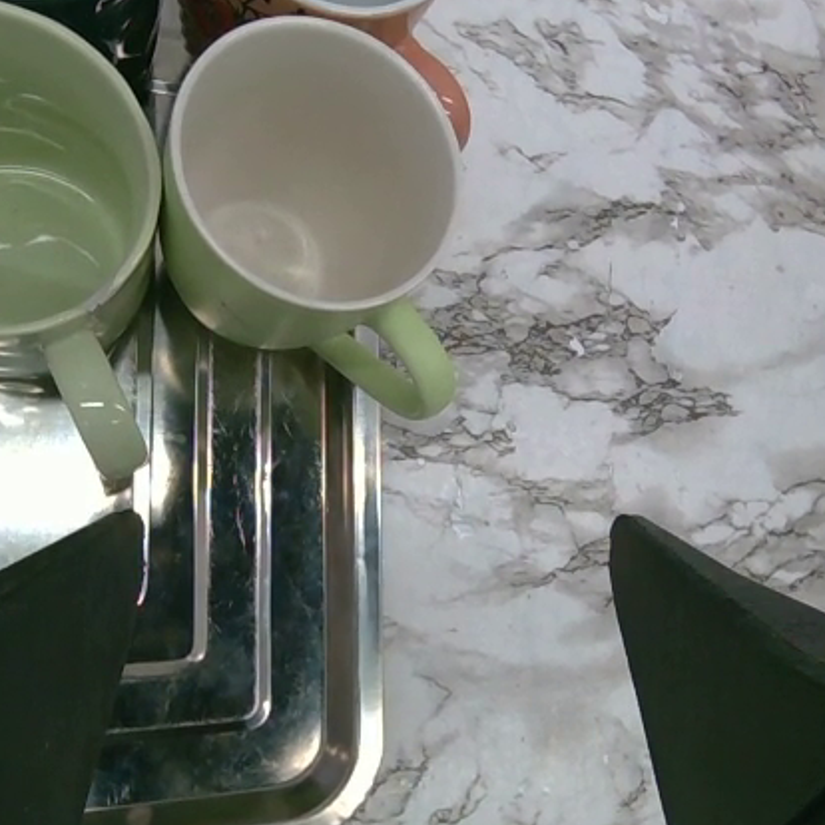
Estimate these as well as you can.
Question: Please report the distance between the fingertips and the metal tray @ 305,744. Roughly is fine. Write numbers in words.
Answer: seventeen centimetres

